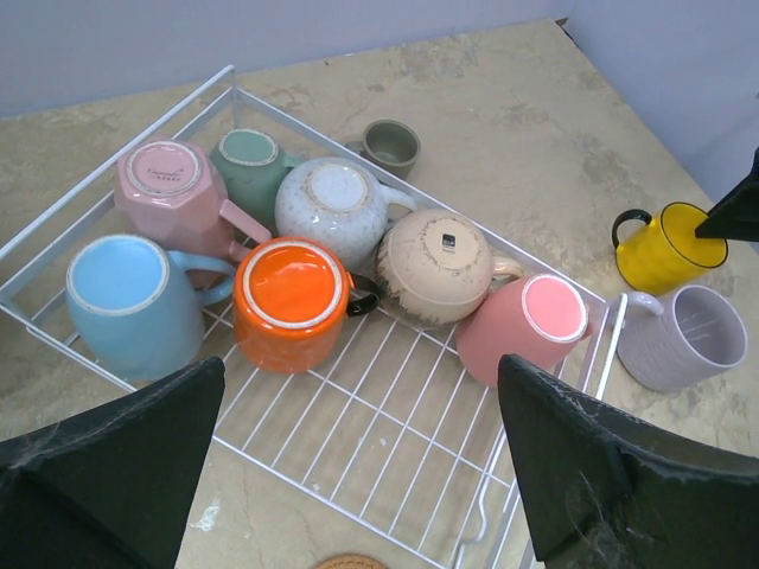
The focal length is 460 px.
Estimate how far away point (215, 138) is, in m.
0.53
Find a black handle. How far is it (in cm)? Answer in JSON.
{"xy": [633, 213], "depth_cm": 56.9}
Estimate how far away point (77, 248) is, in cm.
43.3
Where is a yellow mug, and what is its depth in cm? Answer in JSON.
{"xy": [662, 255], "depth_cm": 52.0}
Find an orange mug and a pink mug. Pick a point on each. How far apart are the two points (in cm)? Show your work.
Orange mug: at (293, 287), depth ≈ 32.9 cm
Pink mug: at (534, 319), depth ≈ 34.4 cm
Difference in the image plane ≈ 17.8 cm
Depth difference = 34.4 - 32.9 = 1.5 cm
Distance = √(difference in the image plane² + depth difference²) = √(17.8² + 1.5²) = 17.9 cm
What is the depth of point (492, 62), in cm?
70.9
